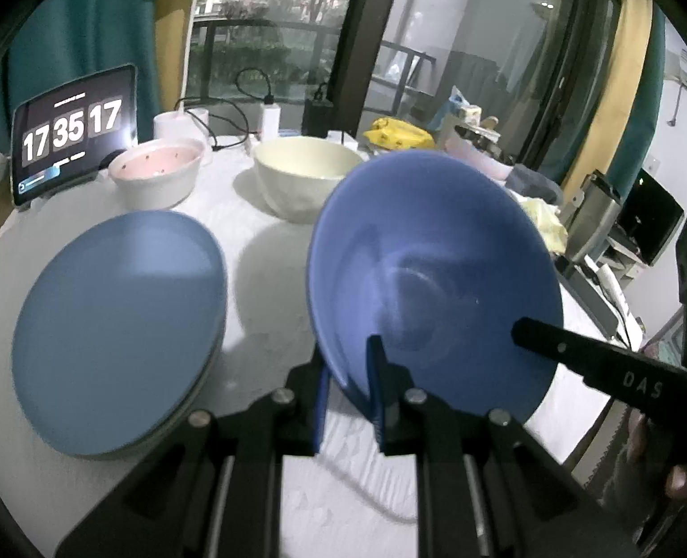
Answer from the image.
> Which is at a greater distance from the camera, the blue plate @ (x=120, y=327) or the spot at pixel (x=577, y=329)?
spot at pixel (x=577, y=329)
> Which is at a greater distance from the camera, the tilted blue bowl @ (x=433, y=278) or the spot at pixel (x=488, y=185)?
tilted blue bowl @ (x=433, y=278)
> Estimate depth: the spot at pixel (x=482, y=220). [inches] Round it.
7
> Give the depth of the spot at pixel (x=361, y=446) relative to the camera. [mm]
145
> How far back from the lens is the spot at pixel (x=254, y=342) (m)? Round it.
0.18
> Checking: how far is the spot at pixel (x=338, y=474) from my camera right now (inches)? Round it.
5
